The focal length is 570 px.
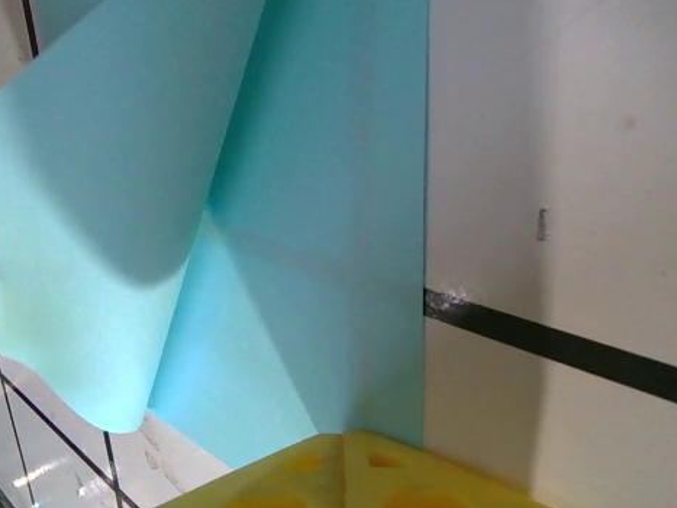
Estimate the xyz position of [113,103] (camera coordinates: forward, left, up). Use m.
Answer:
(0.078, 0.031, 0.021)

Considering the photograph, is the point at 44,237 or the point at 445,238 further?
the point at 44,237

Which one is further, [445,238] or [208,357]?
[208,357]

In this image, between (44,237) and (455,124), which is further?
(44,237)

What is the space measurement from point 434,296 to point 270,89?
3.8 centimetres

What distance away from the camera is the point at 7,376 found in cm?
23.4

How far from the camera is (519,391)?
70mm

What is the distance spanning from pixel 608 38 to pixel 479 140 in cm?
1.6

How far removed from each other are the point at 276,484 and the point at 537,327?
0.125 feet

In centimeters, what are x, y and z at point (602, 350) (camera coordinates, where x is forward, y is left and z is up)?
(6.1, -2.8, -1.0)

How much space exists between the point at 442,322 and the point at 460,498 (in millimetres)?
21

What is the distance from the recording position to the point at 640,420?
0.061 m

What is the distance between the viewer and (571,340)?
0.063 meters

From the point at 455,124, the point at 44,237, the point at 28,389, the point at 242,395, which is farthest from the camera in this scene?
the point at 28,389

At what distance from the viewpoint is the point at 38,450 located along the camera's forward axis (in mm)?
235

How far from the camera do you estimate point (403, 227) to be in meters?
0.075

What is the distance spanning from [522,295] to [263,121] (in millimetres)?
46

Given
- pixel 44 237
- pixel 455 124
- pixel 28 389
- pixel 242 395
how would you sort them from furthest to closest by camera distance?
pixel 28 389 → pixel 242 395 → pixel 44 237 → pixel 455 124

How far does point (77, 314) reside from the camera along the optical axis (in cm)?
10.6

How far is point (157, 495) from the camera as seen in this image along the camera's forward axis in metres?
0.159

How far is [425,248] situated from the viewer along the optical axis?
73 millimetres

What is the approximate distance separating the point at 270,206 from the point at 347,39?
3.0cm

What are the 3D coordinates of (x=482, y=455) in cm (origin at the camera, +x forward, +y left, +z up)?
(7.6, -1.9, -2.7)
